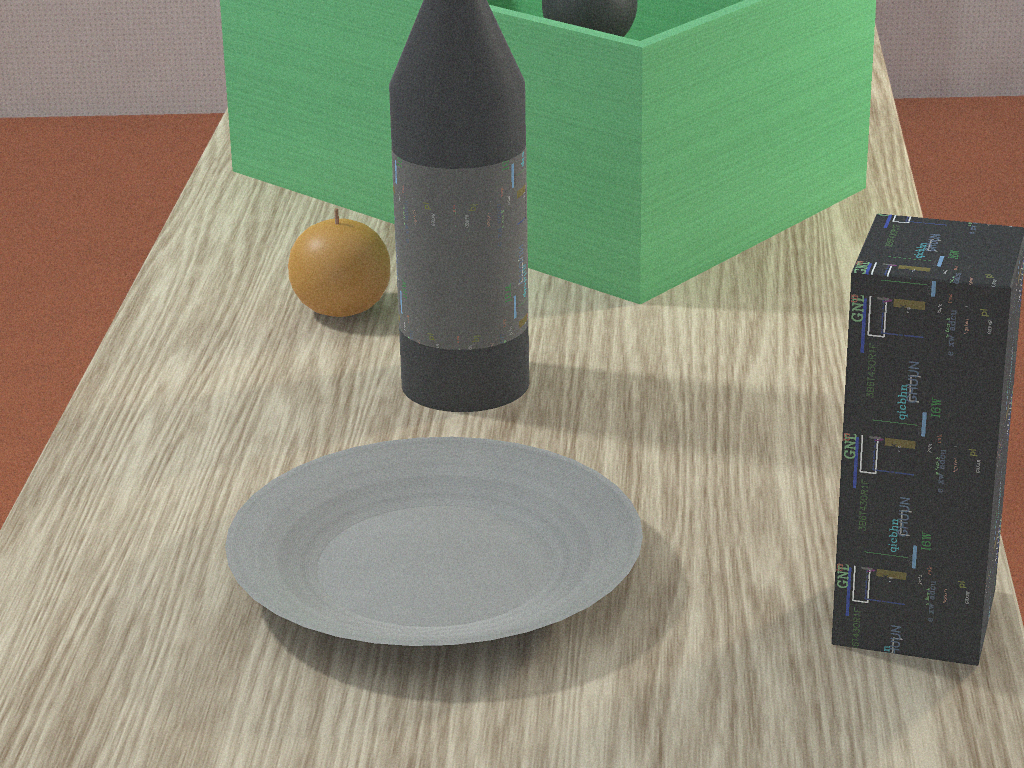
Of the spot at (327, 608) and the spot at (720, 33), nearest the camera position is the spot at (327, 608).
The plate @ (434, 541) lies at a distance from the box @ (926, 435) of about 27.8 cm.
Of the box @ (926, 435) and the spot at (537, 476), the more distant from the viewpoint is the spot at (537, 476).
